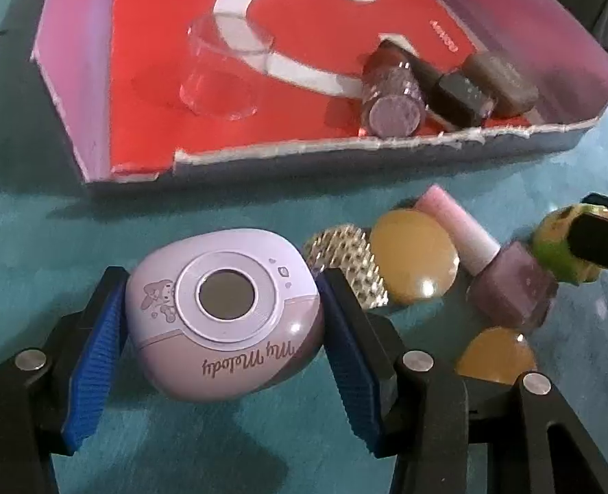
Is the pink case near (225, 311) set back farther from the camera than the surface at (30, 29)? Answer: Nope
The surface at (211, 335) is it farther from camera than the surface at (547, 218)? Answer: Nope
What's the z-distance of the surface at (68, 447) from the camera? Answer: 6.1cm
